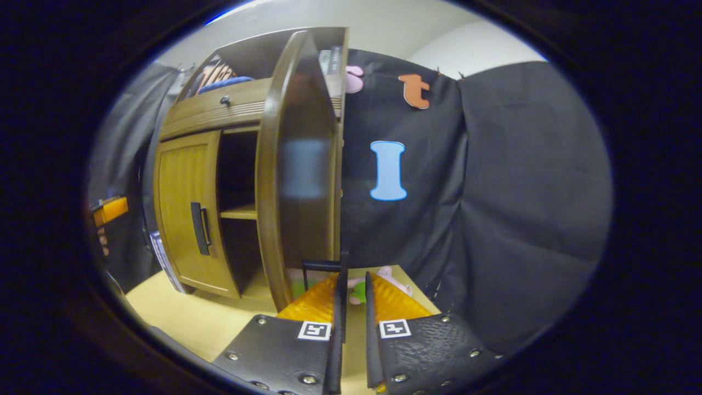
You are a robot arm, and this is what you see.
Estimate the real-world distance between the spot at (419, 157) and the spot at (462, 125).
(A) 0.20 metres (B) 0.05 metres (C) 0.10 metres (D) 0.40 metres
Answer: (D)
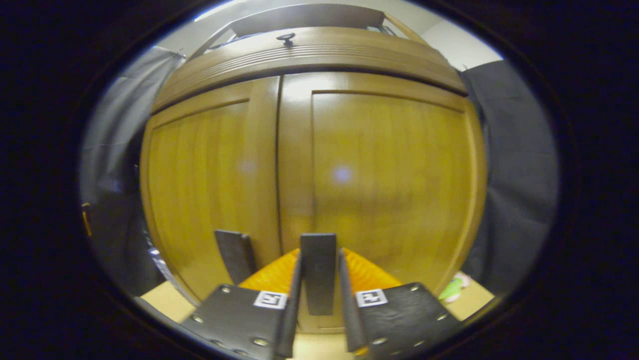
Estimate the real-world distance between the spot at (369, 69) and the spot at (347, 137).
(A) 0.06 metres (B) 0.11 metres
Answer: (B)
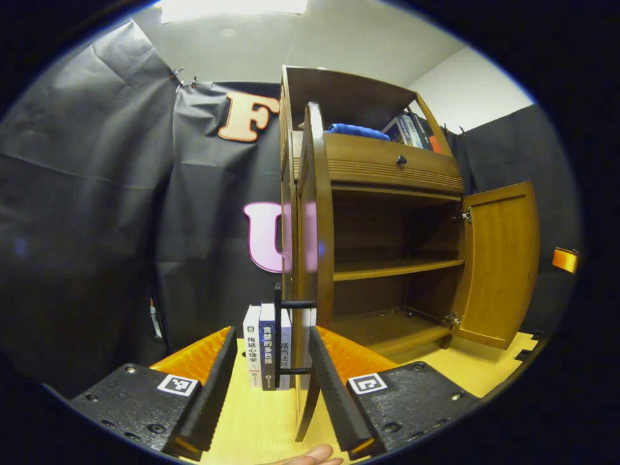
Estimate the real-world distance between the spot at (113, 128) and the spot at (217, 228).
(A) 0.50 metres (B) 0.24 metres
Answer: (A)
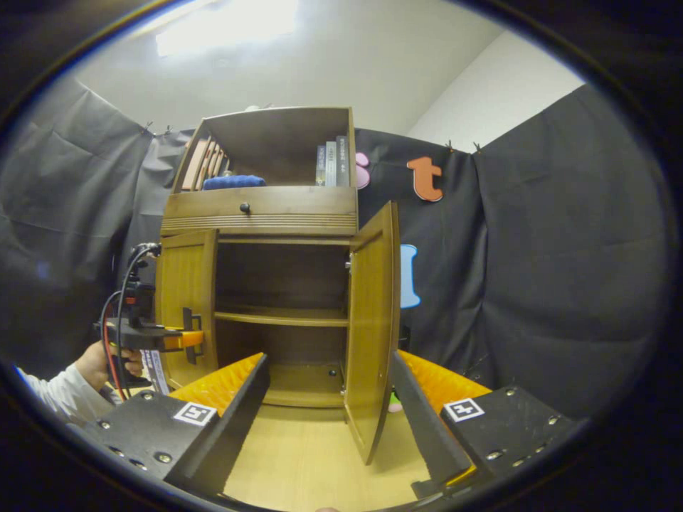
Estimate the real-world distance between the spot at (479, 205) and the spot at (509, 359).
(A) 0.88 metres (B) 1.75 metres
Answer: (A)
